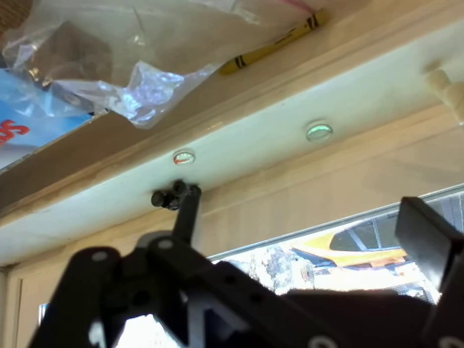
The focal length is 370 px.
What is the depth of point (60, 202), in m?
0.307
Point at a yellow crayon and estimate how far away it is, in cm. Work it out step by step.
Position in the image: (273, 44)
Edge pixels: (220, 74), (327, 14)
Apparent size = √((327 - 220)² + (74 - 14)²) = 123 px
Real size ≈ 9.0 cm
Distance from the camera = focal length × real size / apparent size = 370 × 9.0 / 123 = 27.1 cm
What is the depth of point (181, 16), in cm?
24.3
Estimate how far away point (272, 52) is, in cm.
27.7
